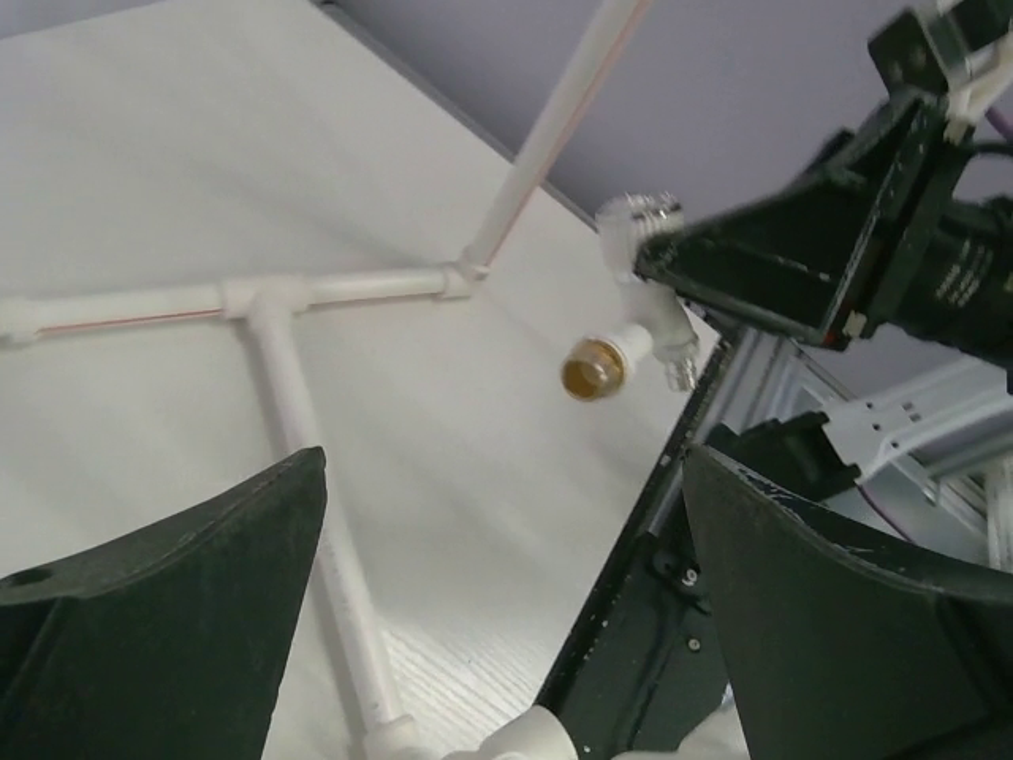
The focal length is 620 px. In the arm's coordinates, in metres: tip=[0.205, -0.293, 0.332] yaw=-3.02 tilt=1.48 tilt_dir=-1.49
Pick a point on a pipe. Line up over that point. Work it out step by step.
Pipe: at (610, 30)
Going straight down, the gripper lands at: (316, 671)
Offset right in the image ≈ 0.083 m
Offset up in the image ≈ 0.323 m
Image right, in the arm's axes = (cos(yaw), sin(yaw)) = (cos(-3.02), sin(-3.02)) = (-0.993, -0.121)
Image up, in the arm's axes = (-sin(yaw), cos(yaw)) = (0.121, -0.993)
Move = offset right · image right + offset up · image up = 0.083 · (-0.993, -0.121) + 0.323 · (0.121, -0.993) = (-0.043, -0.331) m
Goal = tip + move = (0.205, -0.293) + (-0.043, -0.331) = (0.162, -0.624) m
Length of the move = √((-0.043)² + (-0.331)²) = 0.334 m
Already lined up (within 0.02 m)? 0.334 ≥ 0.02, so no
